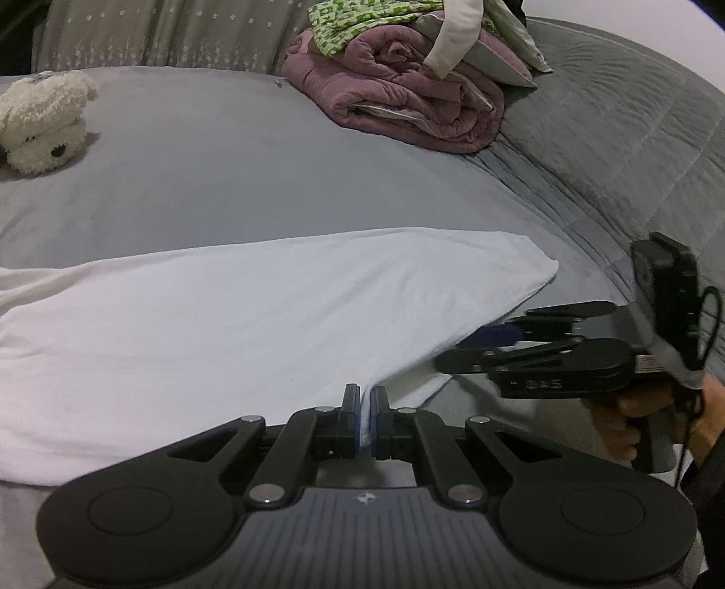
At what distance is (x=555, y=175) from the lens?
0.735 meters

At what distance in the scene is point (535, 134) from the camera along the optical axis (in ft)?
2.537

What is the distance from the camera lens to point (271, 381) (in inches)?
7.41

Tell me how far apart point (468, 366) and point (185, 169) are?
1.203 ft

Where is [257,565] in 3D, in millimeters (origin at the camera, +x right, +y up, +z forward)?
(-17, -40, 41)

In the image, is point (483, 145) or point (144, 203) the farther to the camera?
point (483, 145)

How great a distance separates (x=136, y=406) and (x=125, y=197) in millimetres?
233

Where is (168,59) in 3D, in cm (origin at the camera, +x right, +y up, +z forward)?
(-123.8, 160.1, 139.0)

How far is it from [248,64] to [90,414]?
2.407 meters

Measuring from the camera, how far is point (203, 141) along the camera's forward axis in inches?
15.94

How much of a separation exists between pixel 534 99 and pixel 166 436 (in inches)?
44.86

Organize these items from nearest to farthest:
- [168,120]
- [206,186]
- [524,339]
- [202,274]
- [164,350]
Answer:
[164,350]
[202,274]
[524,339]
[206,186]
[168,120]

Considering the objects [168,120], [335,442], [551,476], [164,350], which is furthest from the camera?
[168,120]

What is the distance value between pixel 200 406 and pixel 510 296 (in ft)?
1.132

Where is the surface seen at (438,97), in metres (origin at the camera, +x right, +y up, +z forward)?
(0.198, 0.581, 0.758)

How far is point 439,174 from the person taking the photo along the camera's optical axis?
0.660m

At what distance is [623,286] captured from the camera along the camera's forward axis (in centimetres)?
55.6

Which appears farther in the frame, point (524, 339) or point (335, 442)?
point (524, 339)

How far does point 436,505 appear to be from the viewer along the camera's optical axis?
2.28 inches

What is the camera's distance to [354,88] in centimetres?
67.3

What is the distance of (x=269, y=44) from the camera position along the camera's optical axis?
1631 mm

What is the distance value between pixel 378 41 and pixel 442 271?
67.3cm

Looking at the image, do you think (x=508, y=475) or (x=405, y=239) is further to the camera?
(x=405, y=239)
